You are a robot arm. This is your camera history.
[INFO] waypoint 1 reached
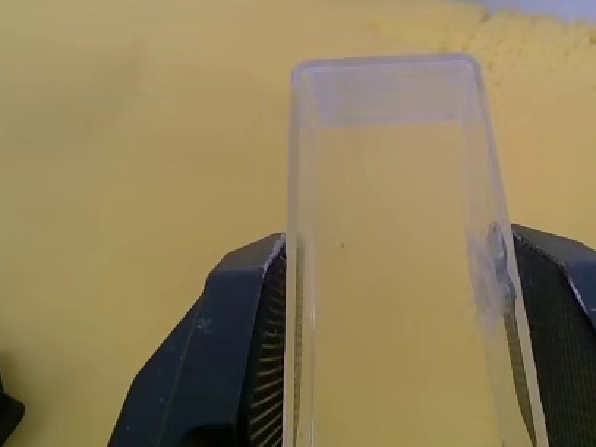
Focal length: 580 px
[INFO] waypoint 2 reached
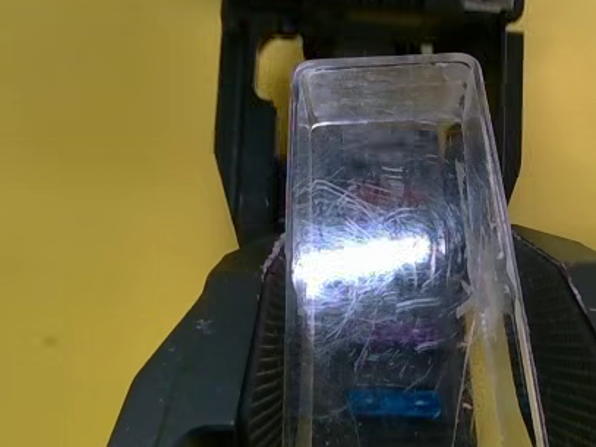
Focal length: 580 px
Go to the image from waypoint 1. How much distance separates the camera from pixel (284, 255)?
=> 0.090 m
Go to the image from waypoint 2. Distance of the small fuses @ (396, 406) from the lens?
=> 0.091 m
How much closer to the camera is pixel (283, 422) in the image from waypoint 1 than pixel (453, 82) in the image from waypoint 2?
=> 0.039 m
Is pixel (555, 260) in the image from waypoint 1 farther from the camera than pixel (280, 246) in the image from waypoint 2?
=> no
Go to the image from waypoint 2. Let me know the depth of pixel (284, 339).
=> 0.087 m
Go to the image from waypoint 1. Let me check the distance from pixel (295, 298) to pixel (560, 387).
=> 0.039 m
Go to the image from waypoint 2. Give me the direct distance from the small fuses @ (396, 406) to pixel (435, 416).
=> 0.006 m
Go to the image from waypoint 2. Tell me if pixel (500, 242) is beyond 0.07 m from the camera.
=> yes
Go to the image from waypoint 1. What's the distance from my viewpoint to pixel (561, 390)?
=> 0.070 m
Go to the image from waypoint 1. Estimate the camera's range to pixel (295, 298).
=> 0.089 m
